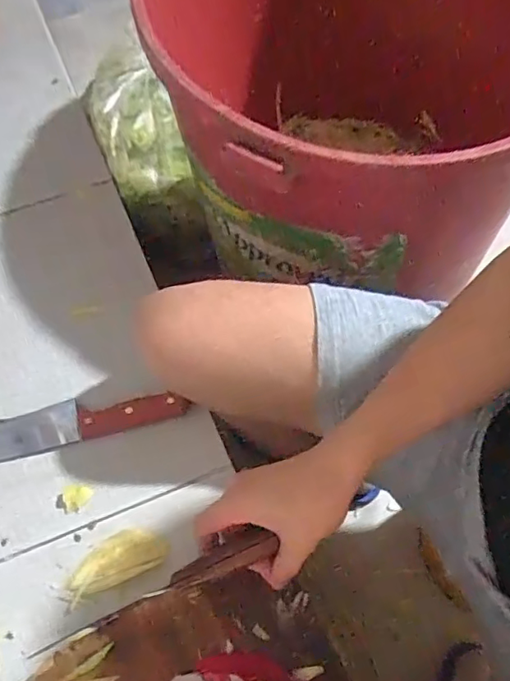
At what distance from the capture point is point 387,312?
0.475 meters

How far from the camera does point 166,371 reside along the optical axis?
502mm

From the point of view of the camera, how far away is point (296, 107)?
0.875m

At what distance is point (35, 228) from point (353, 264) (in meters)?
0.392

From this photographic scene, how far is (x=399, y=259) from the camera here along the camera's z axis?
0.577 meters

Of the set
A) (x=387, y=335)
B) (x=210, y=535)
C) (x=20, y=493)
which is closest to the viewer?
(x=210, y=535)

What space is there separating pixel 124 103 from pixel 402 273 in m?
0.672

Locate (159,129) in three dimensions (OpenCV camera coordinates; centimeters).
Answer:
(-14.9, -33.8, 101.1)

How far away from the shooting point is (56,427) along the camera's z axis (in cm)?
57.7

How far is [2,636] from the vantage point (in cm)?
47.8

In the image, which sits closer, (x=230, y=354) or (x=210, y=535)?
(x=210, y=535)

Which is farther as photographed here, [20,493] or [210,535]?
[20,493]

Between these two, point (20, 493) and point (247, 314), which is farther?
point (20, 493)

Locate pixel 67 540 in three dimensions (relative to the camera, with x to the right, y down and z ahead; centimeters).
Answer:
(-17.9, 19.6, 51.8)

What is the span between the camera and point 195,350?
1.552 feet

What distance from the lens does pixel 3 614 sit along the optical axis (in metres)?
0.488

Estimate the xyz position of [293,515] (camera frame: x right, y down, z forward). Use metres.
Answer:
(0.030, 0.133, 0.389)

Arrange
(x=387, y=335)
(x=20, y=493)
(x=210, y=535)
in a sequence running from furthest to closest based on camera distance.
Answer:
(x=20, y=493) → (x=387, y=335) → (x=210, y=535)

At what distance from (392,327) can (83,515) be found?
347 mm

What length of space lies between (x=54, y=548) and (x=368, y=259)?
0.424 metres

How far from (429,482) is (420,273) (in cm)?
24.2

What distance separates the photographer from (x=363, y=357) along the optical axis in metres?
0.452

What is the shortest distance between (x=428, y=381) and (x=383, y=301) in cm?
9.9
